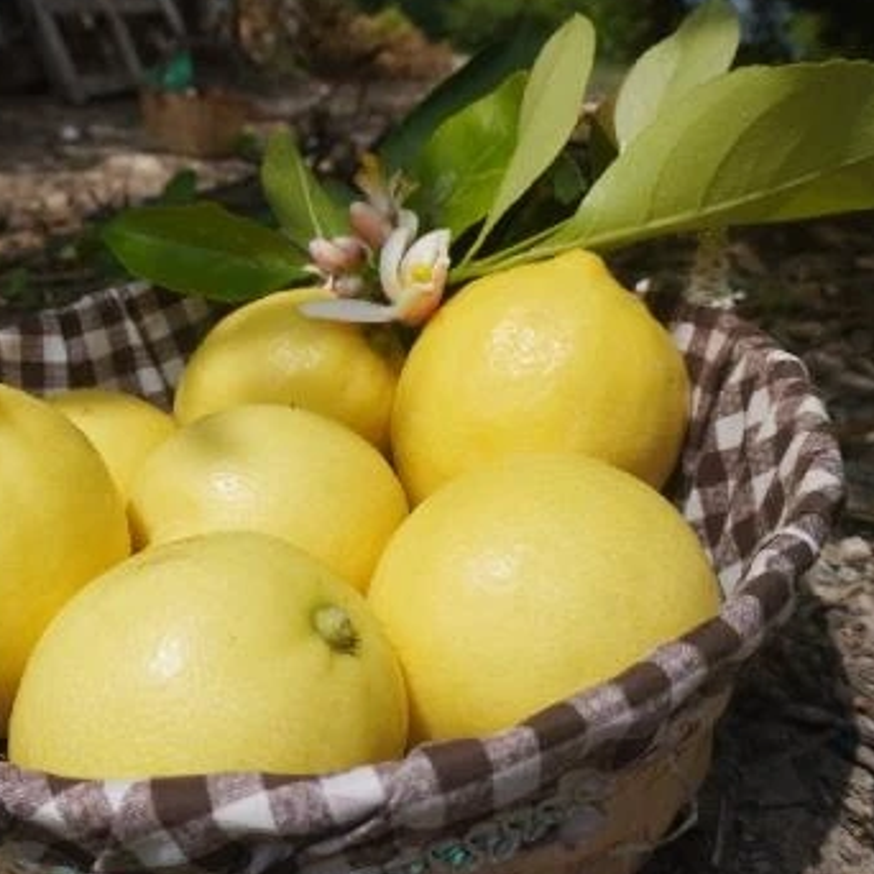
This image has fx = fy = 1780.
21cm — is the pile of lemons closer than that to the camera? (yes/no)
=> no
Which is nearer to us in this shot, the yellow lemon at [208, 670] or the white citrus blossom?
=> the yellow lemon
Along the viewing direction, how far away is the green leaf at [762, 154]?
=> around 39.1cm
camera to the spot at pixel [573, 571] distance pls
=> around 34.1cm
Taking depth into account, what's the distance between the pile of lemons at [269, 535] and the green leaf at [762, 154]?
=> around 13.8cm
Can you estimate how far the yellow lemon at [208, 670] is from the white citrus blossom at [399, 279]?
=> around 14.9cm
